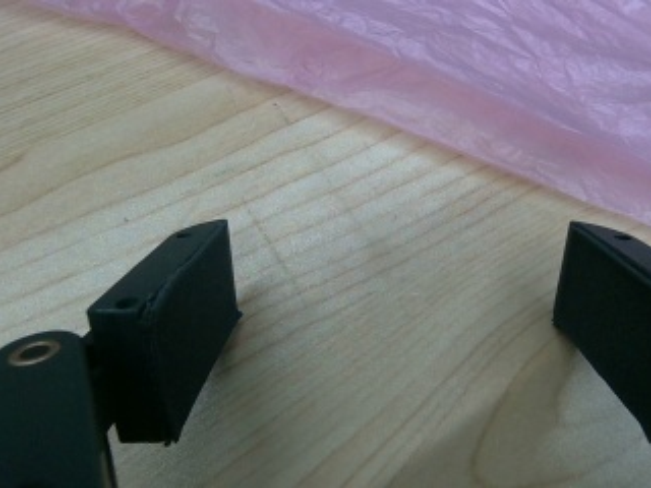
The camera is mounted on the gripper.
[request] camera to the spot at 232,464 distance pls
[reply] 9.5 cm
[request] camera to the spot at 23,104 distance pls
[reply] 14.2 cm
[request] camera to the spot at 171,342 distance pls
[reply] 7.0 cm
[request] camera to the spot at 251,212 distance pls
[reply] 12.1 cm
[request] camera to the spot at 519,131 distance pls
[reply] 12.8 cm
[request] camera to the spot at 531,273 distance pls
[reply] 10.9 cm
